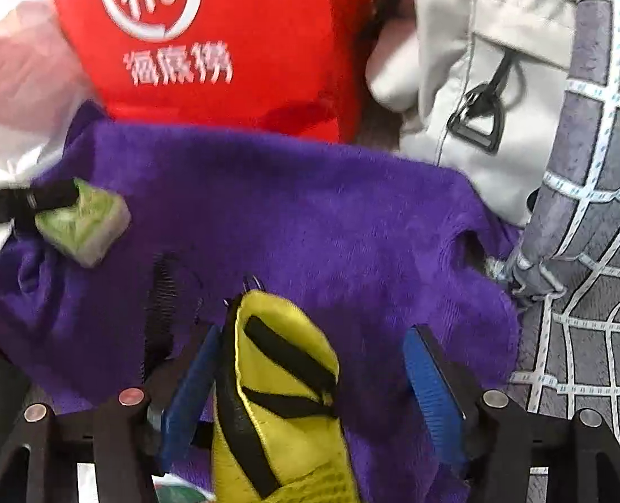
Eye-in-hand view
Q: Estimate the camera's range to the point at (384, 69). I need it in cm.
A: approximately 20.0 cm
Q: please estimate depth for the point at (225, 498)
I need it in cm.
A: approximately 8.0 cm
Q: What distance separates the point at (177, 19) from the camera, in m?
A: approximately 0.170 m
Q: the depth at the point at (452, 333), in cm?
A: approximately 15.0 cm
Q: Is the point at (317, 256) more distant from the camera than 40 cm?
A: no
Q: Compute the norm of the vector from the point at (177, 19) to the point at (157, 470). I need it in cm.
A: approximately 22.7 cm
